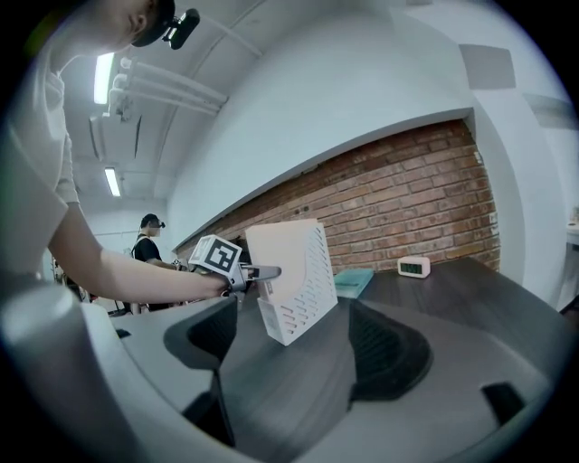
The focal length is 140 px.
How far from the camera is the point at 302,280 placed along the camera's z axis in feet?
1.25

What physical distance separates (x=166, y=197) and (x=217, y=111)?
11.959 feet

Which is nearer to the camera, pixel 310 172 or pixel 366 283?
pixel 366 283

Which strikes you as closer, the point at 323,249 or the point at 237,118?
the point at 323,249

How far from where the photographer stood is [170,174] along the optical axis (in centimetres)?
253.6

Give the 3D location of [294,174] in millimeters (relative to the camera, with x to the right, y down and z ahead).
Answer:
(22, -351, 816)

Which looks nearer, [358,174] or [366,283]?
[366,283]

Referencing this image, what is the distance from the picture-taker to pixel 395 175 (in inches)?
21.82

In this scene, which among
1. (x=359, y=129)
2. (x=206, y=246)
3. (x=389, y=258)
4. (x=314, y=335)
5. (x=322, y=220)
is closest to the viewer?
(x=206, y=246)

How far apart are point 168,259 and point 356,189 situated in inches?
171.07

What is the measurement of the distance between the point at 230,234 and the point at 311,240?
3.936 feet

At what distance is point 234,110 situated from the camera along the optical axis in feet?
3.52

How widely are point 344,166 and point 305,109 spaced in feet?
1.39

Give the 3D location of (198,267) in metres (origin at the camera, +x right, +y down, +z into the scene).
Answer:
(-0.179, 0.070, 0.231)

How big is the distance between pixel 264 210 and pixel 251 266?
835mm

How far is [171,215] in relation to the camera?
9.466 ft

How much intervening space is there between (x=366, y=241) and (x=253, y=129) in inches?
44.59

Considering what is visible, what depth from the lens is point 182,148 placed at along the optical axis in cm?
200.4

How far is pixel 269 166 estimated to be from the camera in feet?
2.75

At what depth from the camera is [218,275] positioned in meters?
0.26

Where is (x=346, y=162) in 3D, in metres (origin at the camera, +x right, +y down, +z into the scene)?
(0.314, -0.387, 0.687)

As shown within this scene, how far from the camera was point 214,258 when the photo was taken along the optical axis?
0.754ft

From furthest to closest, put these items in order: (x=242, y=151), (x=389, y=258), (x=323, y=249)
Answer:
(x=242, y=151) > (x=389, y=258) > (x=323, y=249)
